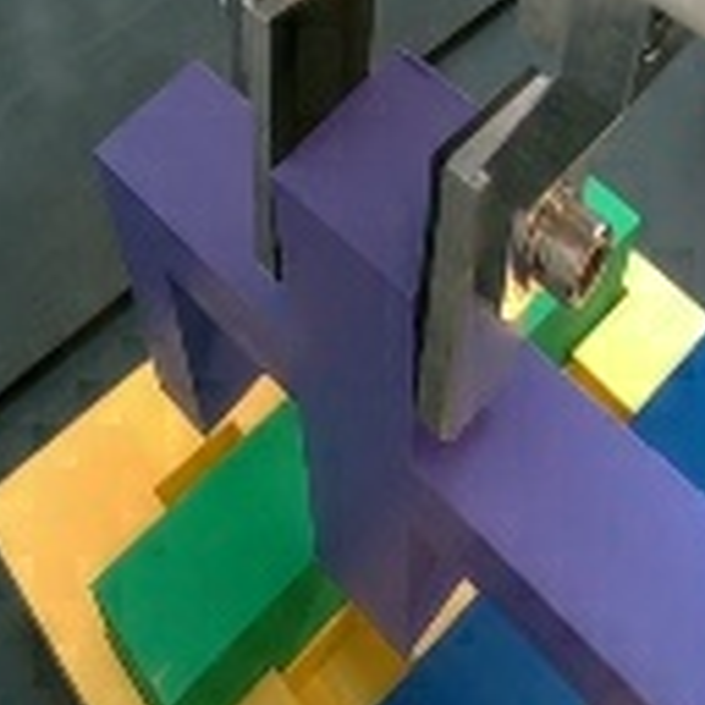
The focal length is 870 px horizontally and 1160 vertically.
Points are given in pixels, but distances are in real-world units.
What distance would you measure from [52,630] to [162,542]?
48mm

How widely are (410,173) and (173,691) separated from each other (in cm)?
12.7

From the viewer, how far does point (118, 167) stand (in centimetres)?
18.9

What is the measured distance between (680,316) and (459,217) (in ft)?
0.752

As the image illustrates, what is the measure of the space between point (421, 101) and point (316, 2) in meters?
0.022

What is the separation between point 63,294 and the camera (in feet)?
1.219

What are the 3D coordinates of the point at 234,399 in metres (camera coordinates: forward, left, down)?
(0.242, 0.033, 0.010)

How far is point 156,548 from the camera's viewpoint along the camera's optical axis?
0.770ft

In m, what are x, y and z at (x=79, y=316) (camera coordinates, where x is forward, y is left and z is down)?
(0.375, 0.119, -0.011)

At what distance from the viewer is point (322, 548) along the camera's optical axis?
209 millimetres

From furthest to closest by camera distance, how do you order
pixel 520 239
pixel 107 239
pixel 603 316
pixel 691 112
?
pixel 691 112 > pixel 107 239 > pixel 603 316 > pixel 520 239

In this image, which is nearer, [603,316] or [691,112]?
[603,316]

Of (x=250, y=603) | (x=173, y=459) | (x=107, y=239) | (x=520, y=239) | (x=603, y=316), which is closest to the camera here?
(x=520, y=239)

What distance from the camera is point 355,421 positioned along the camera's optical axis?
159 mm

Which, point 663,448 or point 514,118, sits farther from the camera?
point 663,448

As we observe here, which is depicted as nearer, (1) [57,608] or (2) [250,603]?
(2) [250,603]

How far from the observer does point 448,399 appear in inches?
5.12

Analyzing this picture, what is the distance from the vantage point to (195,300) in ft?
0.618

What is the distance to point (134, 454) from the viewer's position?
0.935 ft

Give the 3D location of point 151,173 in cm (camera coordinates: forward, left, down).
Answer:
(18.8, 4.3, -2.9)

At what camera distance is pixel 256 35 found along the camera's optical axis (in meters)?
0.132

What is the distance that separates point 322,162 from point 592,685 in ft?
0.255

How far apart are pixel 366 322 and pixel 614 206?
190 millimetres
